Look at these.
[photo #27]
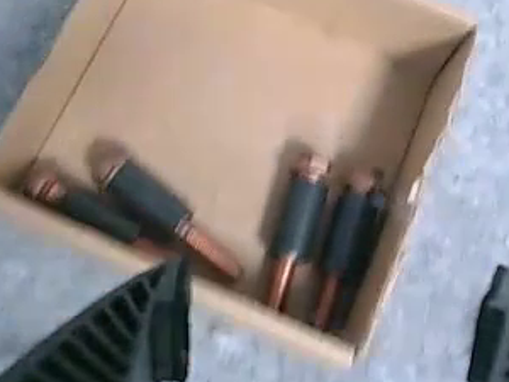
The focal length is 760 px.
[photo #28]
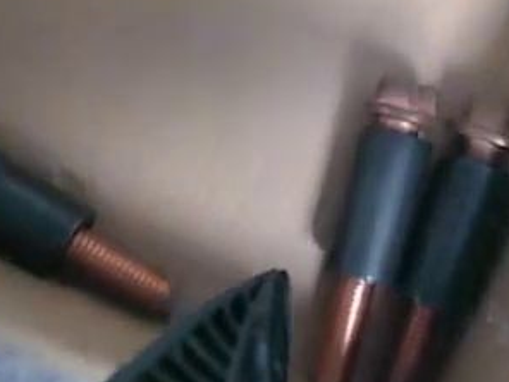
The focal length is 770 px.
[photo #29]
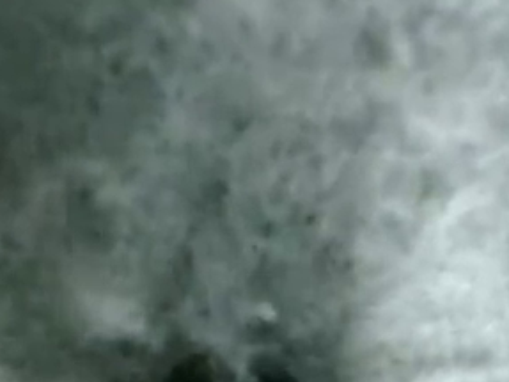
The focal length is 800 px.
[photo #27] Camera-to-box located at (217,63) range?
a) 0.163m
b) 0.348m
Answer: b)
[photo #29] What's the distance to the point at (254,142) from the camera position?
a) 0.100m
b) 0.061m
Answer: a)
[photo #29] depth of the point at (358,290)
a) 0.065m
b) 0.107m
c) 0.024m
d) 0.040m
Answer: b)
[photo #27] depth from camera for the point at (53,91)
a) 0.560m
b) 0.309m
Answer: b)
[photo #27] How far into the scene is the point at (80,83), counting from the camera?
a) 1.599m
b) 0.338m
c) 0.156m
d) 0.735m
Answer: b)
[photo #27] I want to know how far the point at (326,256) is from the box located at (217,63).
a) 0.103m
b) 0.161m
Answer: a)
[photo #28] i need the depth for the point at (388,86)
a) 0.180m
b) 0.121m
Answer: a)
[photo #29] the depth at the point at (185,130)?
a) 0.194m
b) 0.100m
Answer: b)
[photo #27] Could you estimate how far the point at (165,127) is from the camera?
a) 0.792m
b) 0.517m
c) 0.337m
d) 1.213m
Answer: c)
